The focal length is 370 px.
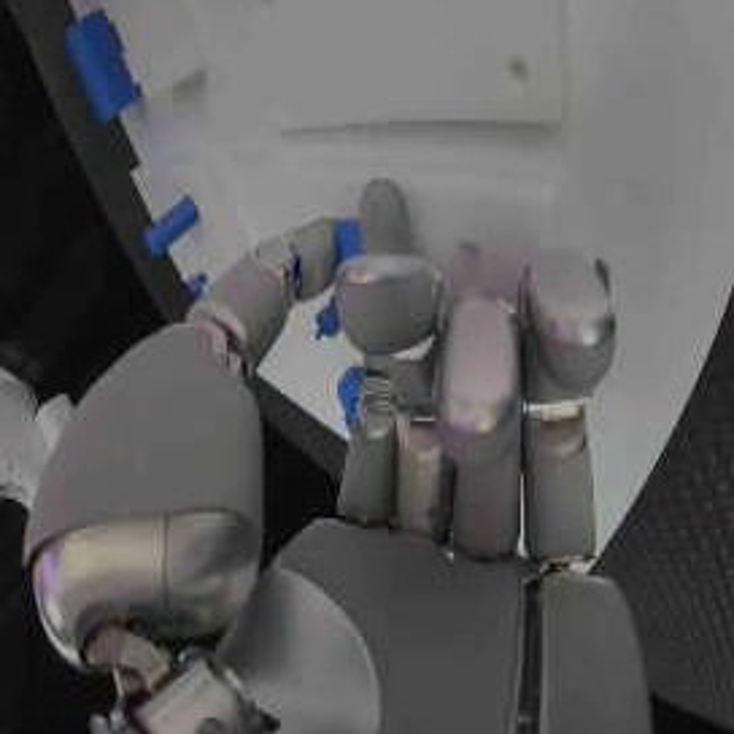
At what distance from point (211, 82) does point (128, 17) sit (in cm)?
5.7

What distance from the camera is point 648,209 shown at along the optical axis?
2.96 inches

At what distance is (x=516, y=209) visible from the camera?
0.094 meters

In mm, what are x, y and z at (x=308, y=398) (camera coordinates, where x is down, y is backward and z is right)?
(22, -317, -50)

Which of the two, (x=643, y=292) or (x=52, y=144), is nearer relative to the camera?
(x=643, y=292)

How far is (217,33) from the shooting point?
12.0 cm

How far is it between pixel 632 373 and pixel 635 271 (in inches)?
1.31

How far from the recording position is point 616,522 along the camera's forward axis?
0.155m

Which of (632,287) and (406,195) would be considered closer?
(632,287)

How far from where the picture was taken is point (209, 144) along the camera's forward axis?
176mm

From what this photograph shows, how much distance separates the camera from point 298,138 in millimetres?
135

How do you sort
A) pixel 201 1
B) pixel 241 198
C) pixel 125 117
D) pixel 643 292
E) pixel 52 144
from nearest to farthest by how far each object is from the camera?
pixel 643 292 → pixel 201 1 → pixel 241 198 → pixel 125 117 → pixel 52 144

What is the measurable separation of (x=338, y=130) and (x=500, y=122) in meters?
0.060

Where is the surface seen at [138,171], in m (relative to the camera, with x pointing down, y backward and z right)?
(-0.133, -0.258, -0.197)

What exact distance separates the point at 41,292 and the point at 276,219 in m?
0.671

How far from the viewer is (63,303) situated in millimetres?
557

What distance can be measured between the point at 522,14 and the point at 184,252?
0.288 meters

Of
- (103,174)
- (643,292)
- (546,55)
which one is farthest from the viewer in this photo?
(103,174)

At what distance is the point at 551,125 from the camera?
79 mm

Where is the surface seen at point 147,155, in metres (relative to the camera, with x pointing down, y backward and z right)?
(-0.136, -0.242, -0.179)

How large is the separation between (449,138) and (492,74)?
27 millimetres

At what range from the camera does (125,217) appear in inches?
16.79
